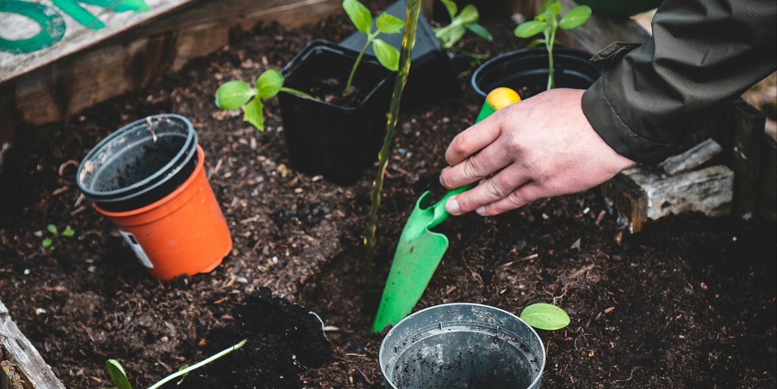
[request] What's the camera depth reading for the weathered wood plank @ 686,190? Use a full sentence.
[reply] The range from the camera to the weathered wood plank @ 686,190 is 0.67 meters.
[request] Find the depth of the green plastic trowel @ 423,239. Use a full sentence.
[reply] From the viewpoint of this photo, the green plastic trowel @ 423,239 is 0.62 meters away.
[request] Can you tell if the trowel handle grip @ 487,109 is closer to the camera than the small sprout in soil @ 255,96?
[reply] yep
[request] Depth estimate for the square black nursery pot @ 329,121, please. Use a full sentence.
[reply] The image puts the square black nursery pot @ 329,121 at a depth of 0.73 meters.
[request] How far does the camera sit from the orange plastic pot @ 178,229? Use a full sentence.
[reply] The range from the camera to the orange plastic pot @ 178,229 is 0.67 meters.
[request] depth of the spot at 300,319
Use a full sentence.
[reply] The camera depth at the spot at 300,319 is 0.65 meters.
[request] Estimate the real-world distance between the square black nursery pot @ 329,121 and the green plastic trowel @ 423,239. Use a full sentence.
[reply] The square black nursery pot @ 329,121 and the green plastic trowel @ 423,239 sit about 0.17 meters from each other.
